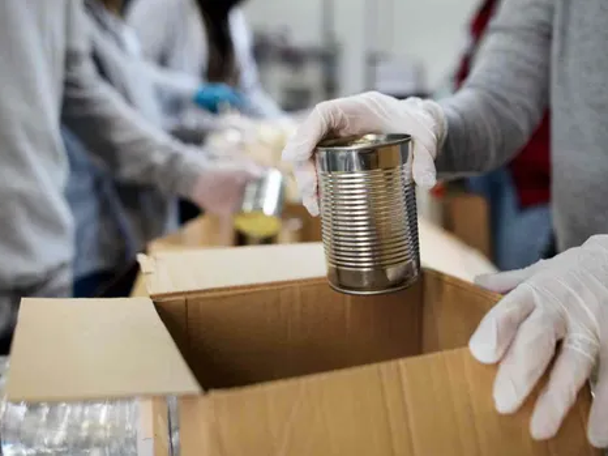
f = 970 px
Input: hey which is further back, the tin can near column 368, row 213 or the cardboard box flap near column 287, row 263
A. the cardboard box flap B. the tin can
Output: A. the cardboard box flap
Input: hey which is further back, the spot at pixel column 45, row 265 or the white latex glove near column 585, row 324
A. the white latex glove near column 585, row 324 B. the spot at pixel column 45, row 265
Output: B. the spot at pixel column 45, row 265
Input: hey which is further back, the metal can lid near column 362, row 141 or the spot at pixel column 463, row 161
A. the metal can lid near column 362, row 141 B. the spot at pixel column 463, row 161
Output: B. the spot at pixel column 463, row 161
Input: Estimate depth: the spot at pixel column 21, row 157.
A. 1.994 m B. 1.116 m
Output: B. 1.116 m
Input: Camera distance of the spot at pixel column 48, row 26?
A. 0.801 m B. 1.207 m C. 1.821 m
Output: B. 1.207 m
